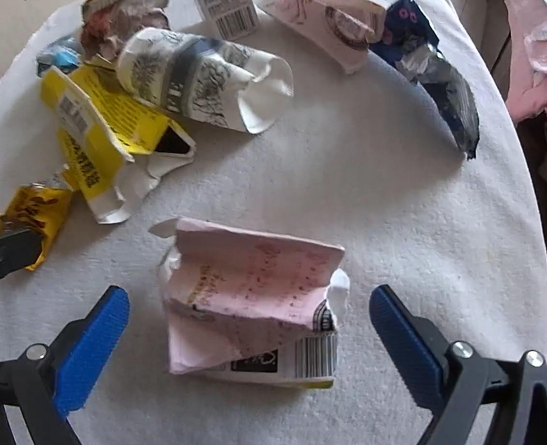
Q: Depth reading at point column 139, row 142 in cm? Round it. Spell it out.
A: fourteen centimetres
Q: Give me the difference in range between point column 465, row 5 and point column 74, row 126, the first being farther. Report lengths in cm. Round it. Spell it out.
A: eighty centimetres
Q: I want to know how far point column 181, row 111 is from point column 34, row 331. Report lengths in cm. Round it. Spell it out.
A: sixteen centimetres
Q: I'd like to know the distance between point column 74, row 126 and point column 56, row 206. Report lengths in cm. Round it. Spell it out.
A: five centimetres
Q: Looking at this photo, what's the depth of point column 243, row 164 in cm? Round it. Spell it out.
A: sixteen centimetres
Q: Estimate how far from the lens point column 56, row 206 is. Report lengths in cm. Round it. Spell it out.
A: fourteen centimetres
